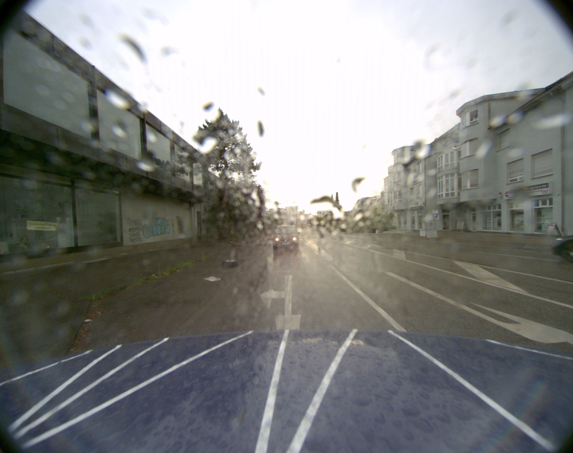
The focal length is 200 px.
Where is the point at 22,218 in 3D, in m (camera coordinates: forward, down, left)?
(7.36, -0.37, 9.70)

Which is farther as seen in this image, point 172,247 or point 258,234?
point 258,234

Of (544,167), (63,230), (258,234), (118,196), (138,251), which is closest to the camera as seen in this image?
(63,230)

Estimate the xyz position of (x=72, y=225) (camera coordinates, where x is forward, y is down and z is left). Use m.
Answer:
(7.73, -0.13, 8.27)

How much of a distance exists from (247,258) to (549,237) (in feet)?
61.7

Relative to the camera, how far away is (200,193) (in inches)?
626

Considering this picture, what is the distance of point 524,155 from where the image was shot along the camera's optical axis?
593 inches

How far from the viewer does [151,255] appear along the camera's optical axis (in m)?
11.0

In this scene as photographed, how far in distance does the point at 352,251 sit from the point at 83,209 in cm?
1445

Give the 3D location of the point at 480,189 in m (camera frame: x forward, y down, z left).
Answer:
(17.97, -3.55, -17.19)

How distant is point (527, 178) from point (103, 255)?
88.7ft

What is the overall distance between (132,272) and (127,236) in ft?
14.6

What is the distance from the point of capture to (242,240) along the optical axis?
79.7ft

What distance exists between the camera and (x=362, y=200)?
7463 centimetres

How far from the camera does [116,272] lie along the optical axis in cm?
699

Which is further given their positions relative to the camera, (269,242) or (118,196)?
(269,242)

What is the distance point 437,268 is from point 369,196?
7339 cm

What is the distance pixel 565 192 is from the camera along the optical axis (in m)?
12.5

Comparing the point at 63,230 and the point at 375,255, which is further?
the point at 375,255

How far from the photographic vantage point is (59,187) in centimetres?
740

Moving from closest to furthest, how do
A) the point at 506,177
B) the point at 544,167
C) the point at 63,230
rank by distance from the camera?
the point at 63,230 → the point at 544,167 → the point at 506,177

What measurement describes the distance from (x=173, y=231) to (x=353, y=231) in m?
35.8

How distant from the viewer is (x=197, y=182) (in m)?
17.5
